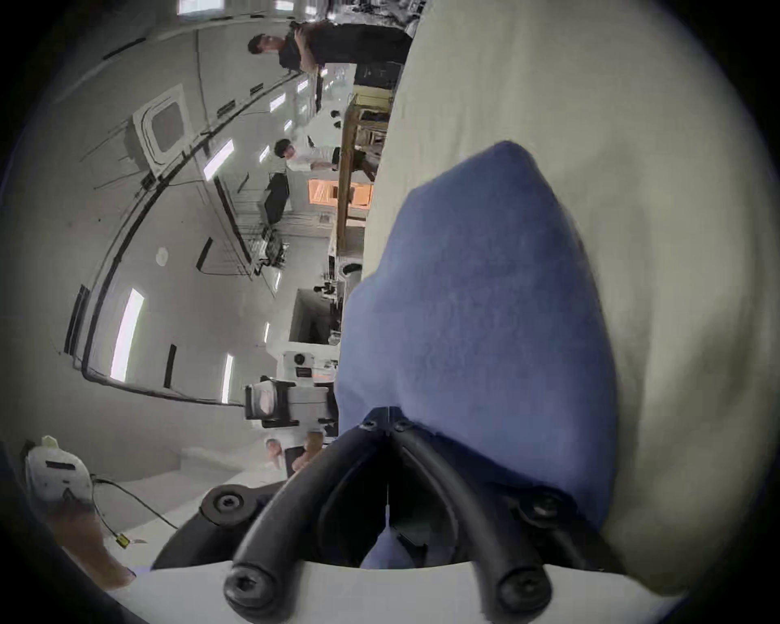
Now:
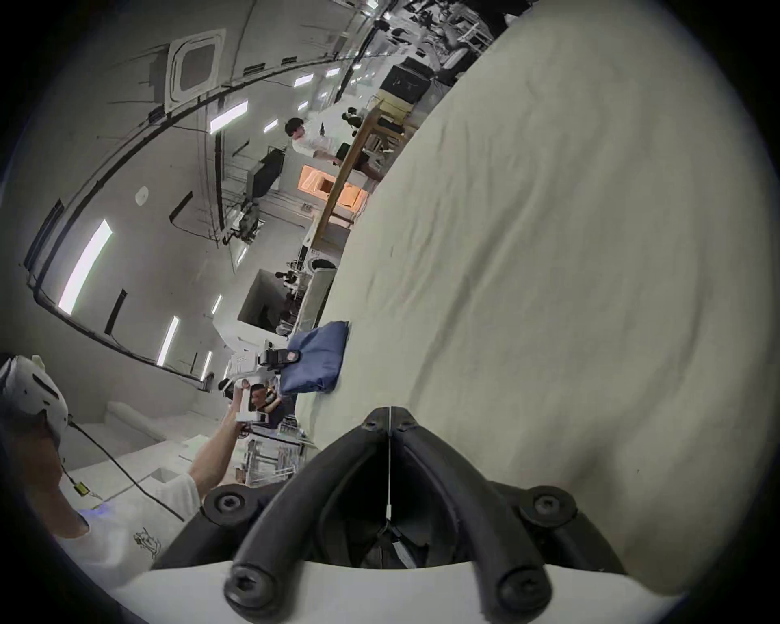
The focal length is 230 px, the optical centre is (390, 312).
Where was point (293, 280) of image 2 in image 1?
[331, 291]
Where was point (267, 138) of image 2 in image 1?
[265, 166]
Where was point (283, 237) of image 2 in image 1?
[310, 253]
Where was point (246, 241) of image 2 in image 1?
[277, 266]
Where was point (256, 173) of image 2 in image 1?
[265, 201]
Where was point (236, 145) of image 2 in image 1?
[237, 182]
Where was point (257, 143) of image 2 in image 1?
[257, 174]
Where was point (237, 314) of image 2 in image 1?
[287, 336]
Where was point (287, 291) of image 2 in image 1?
[329, 302]
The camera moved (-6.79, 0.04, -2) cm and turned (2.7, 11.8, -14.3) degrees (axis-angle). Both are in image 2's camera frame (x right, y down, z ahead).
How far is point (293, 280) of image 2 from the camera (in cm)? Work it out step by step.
In image 1: (331, 291)
Lens distortion: small
Without the rotation = (331, 291) rotated by (-2.7, -11.8, 14.3) degrees = (284, 280)
Disparity in x = 284 - 293 = -9 px, too small to triangulate
Depth by eye ≈ 601.0 cm
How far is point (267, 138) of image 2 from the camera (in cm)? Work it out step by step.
In image 1: (265, 166)
Lens distortion: too large to triangulate
Depth by eye ≈ 550.9 cm
